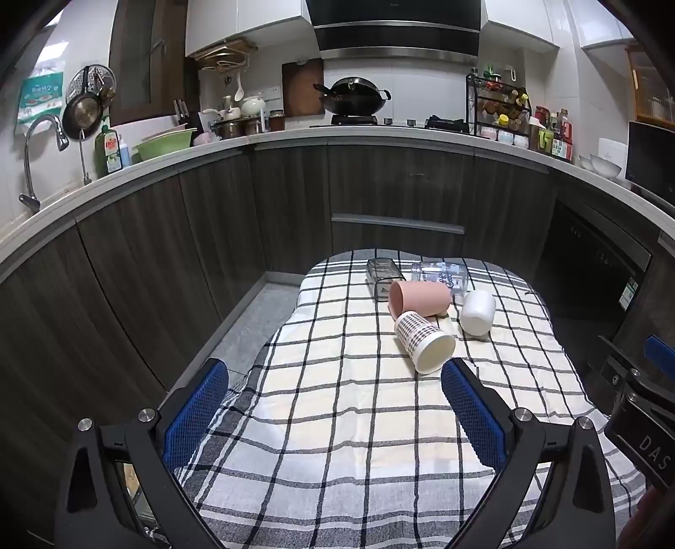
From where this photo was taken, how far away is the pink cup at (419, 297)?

about 43.9 centimetres

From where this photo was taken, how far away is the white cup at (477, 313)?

about 39.7 centimetres

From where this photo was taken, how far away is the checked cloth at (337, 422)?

about 30.9 centimetres

